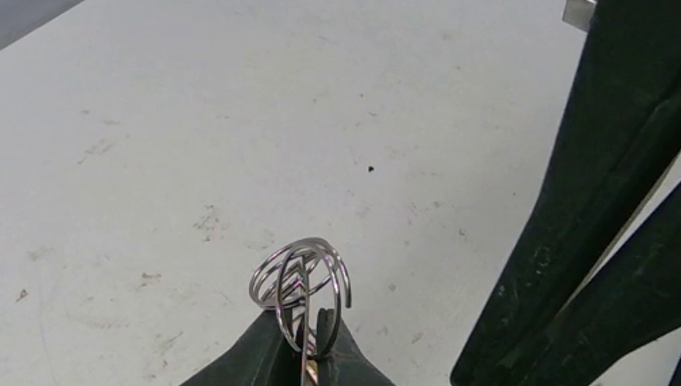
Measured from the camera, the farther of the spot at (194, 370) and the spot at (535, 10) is the spot at (535, 10).
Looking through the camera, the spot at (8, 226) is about 479 millimetres away.
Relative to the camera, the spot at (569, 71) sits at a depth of 610 millimetres.
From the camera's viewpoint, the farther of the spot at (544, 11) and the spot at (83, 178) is the spot at (544, 11).
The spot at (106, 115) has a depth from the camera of 571 millimetres.
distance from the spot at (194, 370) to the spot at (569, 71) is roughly 465 millimetres
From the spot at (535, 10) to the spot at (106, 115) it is 477 millimetres.
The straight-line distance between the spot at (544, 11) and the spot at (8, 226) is 590 millimetres.
